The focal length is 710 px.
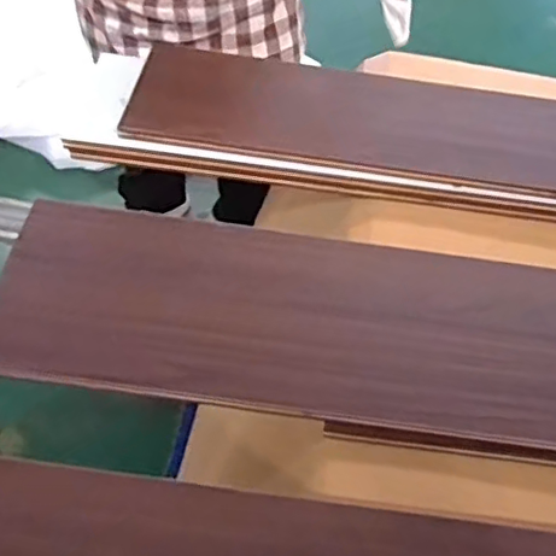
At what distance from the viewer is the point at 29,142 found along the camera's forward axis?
1951 millimetres

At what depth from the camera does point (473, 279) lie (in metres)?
0.797

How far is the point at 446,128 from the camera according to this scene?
1006 mm

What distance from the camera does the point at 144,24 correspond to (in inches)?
48.88

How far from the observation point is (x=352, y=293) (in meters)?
0.794

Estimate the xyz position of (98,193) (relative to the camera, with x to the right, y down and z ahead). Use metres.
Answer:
(-0.491, -0.233, 1.951)

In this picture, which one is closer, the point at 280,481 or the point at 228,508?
the point at 228,508

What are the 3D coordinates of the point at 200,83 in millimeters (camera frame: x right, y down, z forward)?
(-106, -269, 971)

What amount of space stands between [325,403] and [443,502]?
151 millimetres

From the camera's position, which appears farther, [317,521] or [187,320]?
[187,320]

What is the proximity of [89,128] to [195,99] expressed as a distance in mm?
1077

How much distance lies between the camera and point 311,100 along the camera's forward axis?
3.314 feet

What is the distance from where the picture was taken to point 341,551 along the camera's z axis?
0.633 metres

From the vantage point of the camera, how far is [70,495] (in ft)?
2.175

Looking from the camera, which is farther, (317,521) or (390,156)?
(390,156)

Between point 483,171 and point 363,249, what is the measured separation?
0.313 m

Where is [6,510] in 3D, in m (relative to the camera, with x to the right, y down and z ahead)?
(-0.245, 0.210, 0.661)

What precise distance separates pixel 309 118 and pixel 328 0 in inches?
50.19

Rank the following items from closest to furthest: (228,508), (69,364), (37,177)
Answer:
(228,508) → (69,364) → (37,177)

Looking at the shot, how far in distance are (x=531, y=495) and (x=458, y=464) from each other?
77 millimetres

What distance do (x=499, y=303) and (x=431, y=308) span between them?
7.7 cm

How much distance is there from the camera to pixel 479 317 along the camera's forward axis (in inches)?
30.63

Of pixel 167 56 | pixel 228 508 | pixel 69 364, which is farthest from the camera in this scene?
pixel 167 56
